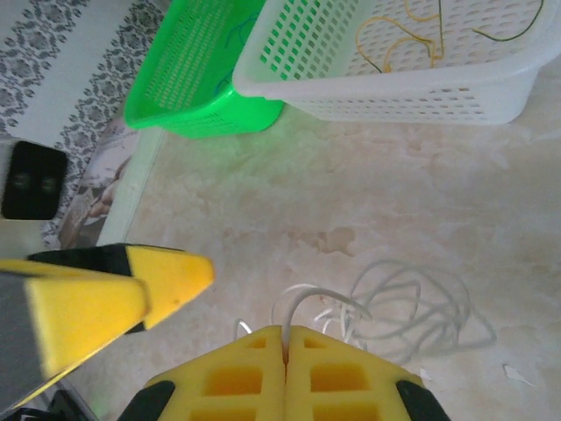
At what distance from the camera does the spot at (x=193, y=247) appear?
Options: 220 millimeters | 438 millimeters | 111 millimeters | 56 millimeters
438 millimeters

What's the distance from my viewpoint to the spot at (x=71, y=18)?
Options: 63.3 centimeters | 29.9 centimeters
63.3 centimeters

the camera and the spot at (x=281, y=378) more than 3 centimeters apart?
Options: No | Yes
Yes

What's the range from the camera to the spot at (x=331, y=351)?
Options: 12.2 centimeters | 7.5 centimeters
7.5 centimeters

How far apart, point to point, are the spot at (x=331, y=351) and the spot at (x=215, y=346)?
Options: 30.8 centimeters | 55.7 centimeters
30.8 centimeters

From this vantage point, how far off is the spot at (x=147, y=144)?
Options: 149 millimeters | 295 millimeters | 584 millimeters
584 millimeters

